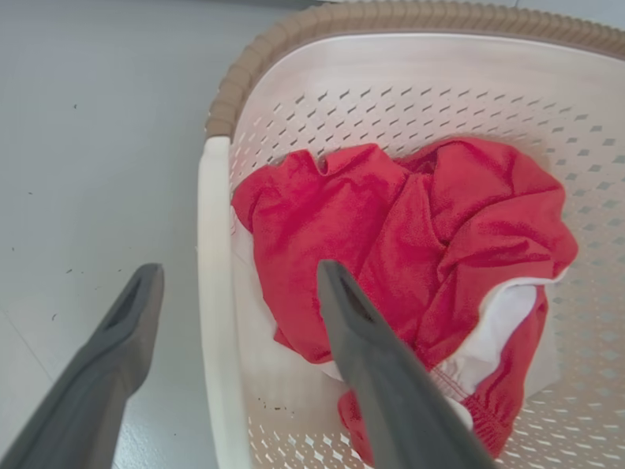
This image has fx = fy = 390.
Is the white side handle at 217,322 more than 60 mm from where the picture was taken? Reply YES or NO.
YES
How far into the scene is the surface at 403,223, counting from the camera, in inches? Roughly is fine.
Approximately 10 in
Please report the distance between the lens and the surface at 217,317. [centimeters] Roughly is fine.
Approximately 11 cm
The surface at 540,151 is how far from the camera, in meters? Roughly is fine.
Approximately 0.29 m
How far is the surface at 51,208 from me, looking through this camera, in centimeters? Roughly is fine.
Approximately 24 cm
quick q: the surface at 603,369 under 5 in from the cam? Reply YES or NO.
NO
